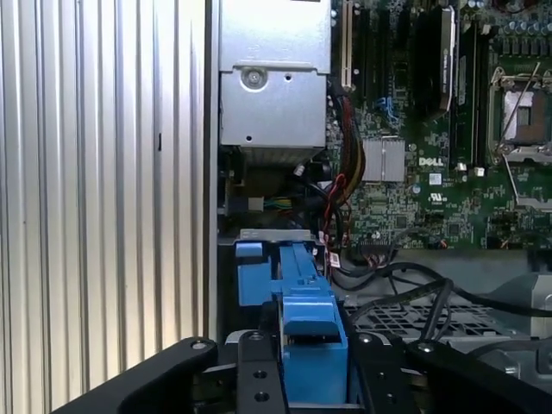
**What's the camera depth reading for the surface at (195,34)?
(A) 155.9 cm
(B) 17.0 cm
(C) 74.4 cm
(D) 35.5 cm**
D

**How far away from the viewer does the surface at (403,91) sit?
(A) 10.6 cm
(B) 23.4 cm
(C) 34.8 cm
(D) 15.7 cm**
C

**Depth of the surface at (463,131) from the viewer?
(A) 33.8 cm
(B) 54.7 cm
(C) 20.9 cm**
A

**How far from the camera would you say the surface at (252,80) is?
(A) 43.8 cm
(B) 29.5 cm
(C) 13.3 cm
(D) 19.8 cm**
D

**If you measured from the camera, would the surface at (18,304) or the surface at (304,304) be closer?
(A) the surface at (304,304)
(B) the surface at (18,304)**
A

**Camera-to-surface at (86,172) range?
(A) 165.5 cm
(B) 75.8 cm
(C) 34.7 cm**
C

